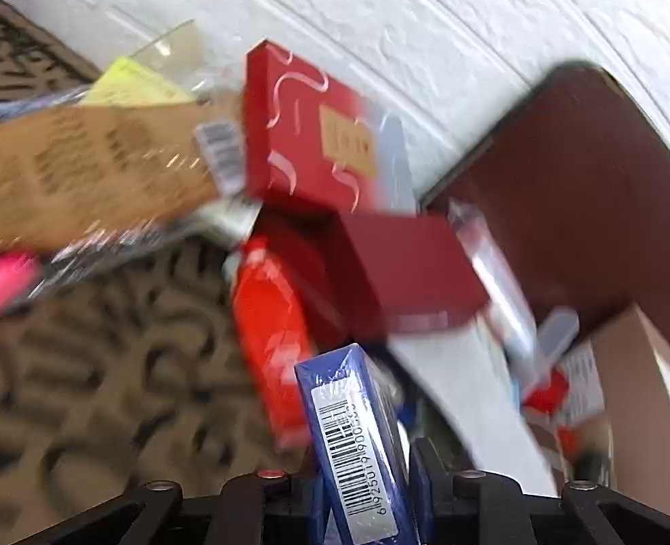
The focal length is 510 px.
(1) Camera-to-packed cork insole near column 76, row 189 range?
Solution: 8.2 inches
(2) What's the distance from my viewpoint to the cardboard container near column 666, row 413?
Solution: 12.9 inches
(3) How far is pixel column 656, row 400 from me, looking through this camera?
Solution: 13.6 inches
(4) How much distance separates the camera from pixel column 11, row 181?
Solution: 7.5 inches
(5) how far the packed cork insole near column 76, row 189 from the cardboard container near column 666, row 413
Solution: 16.8 inches
